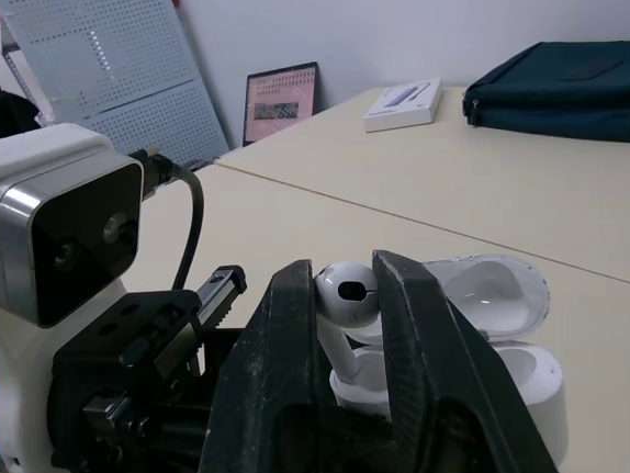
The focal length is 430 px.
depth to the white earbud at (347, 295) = 3.7 inches
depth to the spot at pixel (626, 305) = 9.7 inches
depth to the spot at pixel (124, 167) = 4.8 inches
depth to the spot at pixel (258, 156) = 26.5 inches
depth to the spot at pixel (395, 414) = 2.9 inches
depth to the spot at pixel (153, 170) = 5.6 inches
